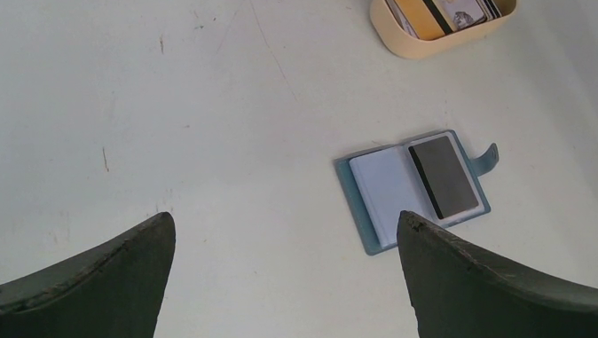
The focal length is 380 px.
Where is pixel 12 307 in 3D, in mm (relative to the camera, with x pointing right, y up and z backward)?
(-47, -23, -61)

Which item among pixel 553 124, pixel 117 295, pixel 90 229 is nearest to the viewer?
pixel 117 295

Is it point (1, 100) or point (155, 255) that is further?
point (1, 100)

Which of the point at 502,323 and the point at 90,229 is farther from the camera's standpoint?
the point at 90,229

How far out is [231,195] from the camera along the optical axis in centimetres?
37.8

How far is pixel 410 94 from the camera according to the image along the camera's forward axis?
1.513ft

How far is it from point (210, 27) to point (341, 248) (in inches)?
11.19

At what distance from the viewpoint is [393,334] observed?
1.218 feet

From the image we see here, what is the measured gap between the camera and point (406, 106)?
454 mm

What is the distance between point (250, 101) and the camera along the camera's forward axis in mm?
414

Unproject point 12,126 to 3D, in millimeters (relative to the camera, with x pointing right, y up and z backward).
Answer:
(-273, 41, -354)

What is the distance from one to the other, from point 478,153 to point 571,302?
43.1 cm

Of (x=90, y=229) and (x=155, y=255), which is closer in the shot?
(x=155, y=255)

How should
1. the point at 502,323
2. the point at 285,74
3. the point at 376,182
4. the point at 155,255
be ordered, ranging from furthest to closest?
1. the point at 285,74
2. the point at 376,182
3. the point at 155,255
4. the point at 502,323

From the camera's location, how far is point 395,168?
415 mm

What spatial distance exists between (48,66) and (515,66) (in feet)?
1.83

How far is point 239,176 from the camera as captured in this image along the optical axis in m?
0.39

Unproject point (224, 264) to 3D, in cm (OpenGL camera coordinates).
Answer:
(-7.0, -9.0, -35.7)

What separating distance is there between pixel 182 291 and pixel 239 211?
91 millimetres

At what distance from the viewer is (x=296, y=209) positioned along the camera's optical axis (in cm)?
38.8

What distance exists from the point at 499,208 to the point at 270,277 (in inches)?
10.82

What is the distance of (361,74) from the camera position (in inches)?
17.94

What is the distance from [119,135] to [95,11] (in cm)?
14.9
